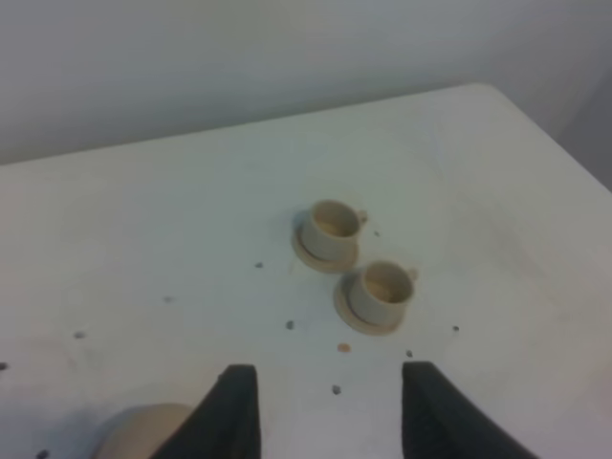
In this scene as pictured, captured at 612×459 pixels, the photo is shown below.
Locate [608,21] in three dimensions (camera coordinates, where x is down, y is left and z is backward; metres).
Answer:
(-0.341, -0.503, -0.973)

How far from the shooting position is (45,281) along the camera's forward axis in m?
0.474

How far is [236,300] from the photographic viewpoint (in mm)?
518

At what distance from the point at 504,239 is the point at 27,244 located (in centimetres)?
51.3

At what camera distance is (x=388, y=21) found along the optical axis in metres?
0.745

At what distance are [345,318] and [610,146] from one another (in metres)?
0.837

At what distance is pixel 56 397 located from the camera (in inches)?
16.52

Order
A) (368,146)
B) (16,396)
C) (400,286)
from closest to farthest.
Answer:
(16,396), (400,286), (368,146)

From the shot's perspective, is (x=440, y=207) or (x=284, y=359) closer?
(x=284, y=359)

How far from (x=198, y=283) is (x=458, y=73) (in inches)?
22.99

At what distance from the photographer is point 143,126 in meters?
0.682

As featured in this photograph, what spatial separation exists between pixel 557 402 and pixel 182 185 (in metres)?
0.422

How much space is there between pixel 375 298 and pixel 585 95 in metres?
0.866

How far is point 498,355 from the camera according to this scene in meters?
0.578

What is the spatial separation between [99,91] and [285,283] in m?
0.287

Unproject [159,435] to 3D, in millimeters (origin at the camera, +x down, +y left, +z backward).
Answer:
(138, 97, -389)

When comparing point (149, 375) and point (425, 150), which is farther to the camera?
point (425, 150)

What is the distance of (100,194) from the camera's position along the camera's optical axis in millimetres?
548

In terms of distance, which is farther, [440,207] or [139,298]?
[440,207]

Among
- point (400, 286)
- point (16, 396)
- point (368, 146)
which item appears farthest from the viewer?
point (368, 146)

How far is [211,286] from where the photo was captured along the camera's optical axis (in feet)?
1.703

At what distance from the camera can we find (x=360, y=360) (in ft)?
1.707

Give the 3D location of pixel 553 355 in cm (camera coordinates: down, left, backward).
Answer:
(13.2, -25.4, -60.2)
